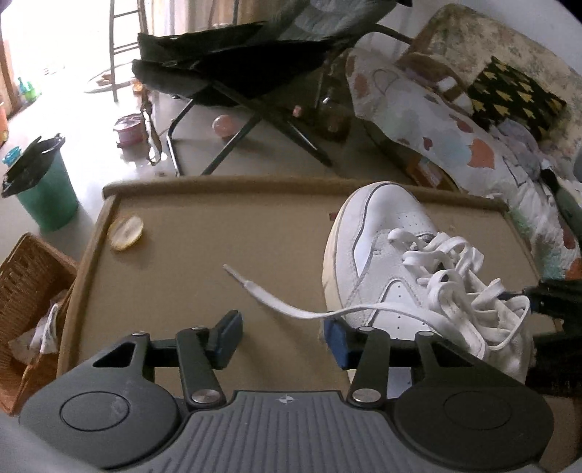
What's nearer the camera in this picture, the point at 190,232 or the point at 287,371?
A. the point at 287,371
B. the point at 190,232
=> A
Do you think the point at 335,79 or the point at 402,86 is closer to the camera?
A. the point at 335,79
B. the point at 402,86
=> B
I want the depth gap: how far behind the point at 138,236 is the point at 210,204?
A. 1.8 cm
B. 3.5 cm
=> B
Guess how far the point at 219,155 is from the lens.
A. 126.6 cm
B. 79.2 cm
=> B
How far do you reckon the point at 402,86 is from the point at 190,232?
A. 90.6 cm
B. 43.3 cm
=> A
